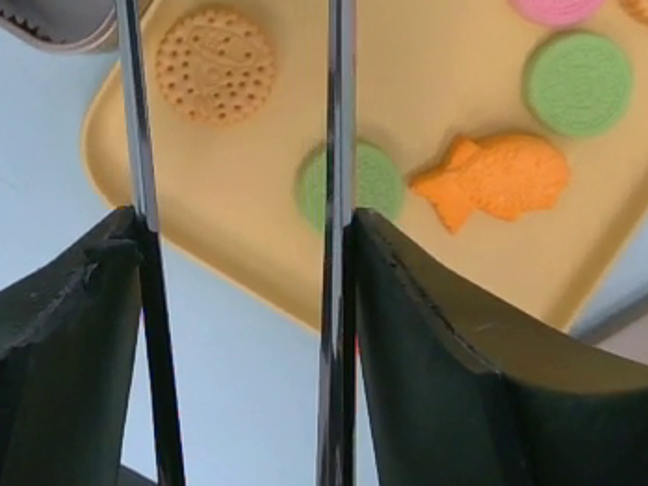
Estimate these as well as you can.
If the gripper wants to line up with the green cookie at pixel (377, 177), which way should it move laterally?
right
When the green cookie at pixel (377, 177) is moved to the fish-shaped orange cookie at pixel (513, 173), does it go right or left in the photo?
right
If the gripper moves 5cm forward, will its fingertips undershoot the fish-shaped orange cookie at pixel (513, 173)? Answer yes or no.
yes
